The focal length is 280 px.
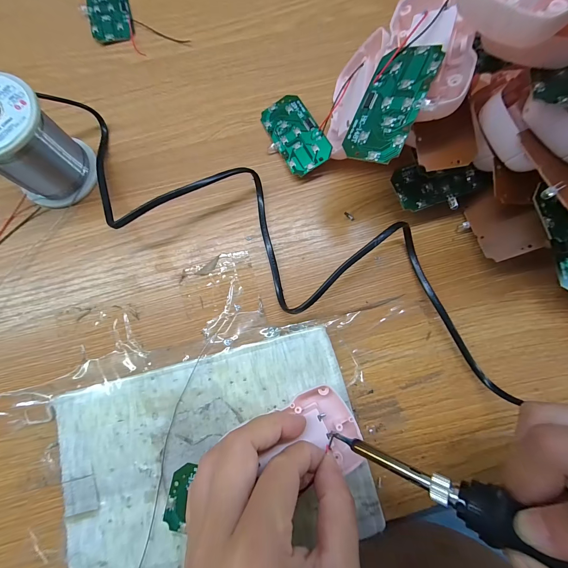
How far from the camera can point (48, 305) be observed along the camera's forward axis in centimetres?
21.1

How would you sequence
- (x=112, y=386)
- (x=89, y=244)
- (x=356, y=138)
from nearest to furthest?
(x=356, y=138), (x=112, y=386), (x=89, y=244)

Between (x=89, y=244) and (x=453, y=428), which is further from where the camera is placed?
(x=89, y=244)

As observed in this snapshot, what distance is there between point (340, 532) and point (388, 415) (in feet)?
0.291

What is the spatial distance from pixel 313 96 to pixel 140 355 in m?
0.259

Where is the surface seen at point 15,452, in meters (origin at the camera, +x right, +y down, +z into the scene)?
(-0.186, 0.117, 0.191)

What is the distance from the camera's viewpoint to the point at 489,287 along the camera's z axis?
219mm

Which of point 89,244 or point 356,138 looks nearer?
point 356,138

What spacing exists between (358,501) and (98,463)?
17.6 centimetres

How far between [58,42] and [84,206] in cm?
17.5

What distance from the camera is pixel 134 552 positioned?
17.6 cm

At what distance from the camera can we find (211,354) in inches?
7.89

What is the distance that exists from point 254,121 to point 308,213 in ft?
0.321

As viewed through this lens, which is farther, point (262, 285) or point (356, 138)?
point (262, 285)

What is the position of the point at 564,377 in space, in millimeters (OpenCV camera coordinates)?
(210, 70, 206)

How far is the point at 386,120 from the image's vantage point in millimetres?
167

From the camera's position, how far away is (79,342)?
0.206 m

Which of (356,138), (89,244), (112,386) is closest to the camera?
(356,138)

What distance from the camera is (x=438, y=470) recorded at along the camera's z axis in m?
0.193

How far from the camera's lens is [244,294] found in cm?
21.5

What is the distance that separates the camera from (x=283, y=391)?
0.196 metres

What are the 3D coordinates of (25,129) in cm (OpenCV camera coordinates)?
(-16.1, -9.6, 17.2)

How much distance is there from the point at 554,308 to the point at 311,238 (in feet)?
0.644
